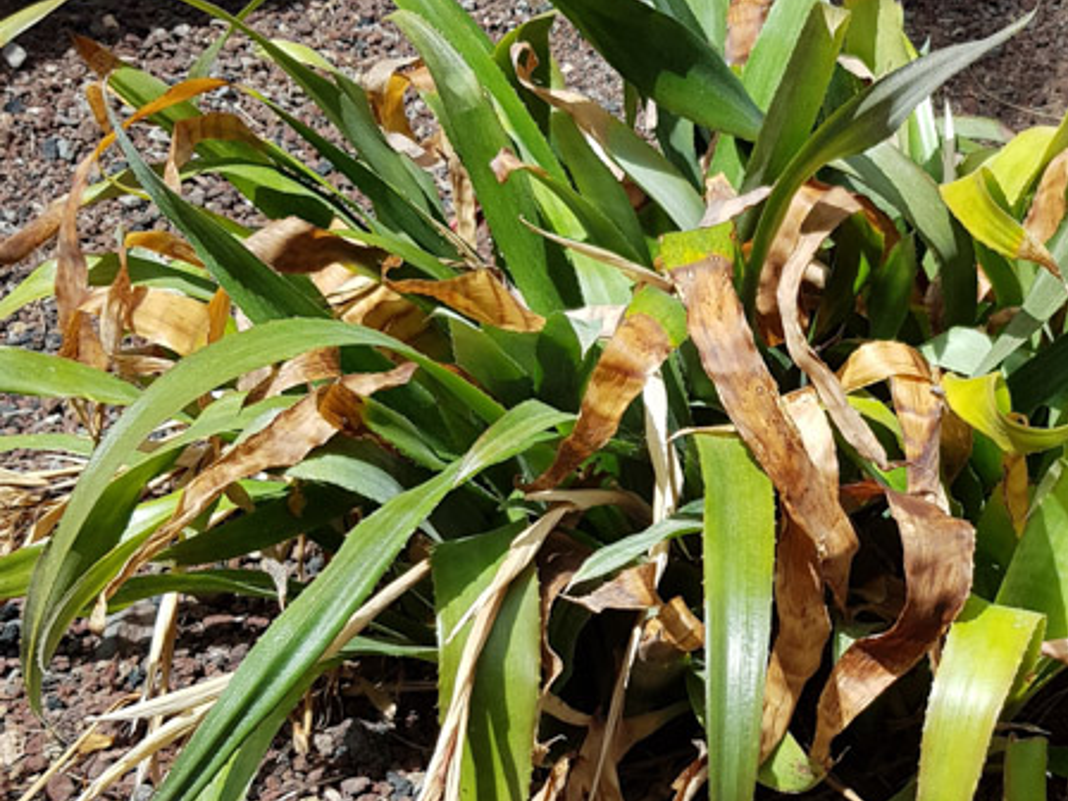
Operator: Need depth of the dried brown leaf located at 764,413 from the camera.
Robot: 1.32 metres
